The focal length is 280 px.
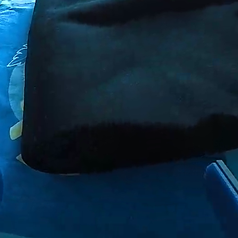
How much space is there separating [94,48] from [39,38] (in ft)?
0.142

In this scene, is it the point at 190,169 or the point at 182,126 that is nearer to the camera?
the point at 182,126

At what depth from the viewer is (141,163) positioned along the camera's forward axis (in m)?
0.169

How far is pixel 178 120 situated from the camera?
0.164 metres

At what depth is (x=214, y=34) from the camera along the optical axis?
211mm

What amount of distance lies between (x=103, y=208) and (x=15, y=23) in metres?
0.206

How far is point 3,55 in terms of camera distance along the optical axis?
237 mm

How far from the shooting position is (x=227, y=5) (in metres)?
0.232

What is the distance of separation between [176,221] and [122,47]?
0.127 metres

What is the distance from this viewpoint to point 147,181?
181 millimetres

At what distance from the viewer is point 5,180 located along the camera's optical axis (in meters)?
0.175

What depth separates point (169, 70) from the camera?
0.186m

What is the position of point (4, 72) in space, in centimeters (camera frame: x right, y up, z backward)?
(-10.0, 3.9, -22.5)

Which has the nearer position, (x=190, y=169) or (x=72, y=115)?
(x=72, y=115)

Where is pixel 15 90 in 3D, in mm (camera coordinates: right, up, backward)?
(-85, 22, -215)

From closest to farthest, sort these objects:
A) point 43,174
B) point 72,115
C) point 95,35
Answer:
point 72,115 < point 43,174 < point 95,35

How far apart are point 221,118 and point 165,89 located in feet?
0.135

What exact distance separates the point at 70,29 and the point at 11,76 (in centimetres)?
6.8

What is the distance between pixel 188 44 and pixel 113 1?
0.238ft

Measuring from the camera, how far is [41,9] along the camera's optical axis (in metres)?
0.216

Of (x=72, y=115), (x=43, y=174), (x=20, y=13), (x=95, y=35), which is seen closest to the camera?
(x=72, y=115)

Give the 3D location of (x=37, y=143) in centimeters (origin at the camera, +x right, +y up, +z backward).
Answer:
(-4.8, -1.5, -15.7)

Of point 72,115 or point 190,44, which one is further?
point 190,44
